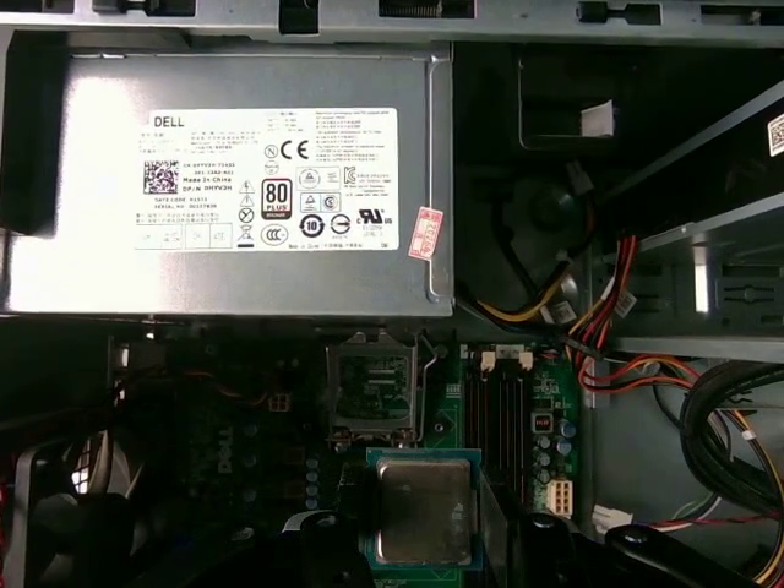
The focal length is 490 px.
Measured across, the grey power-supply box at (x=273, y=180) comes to 0.078 m.
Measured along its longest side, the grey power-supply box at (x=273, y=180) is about 0.115 m.
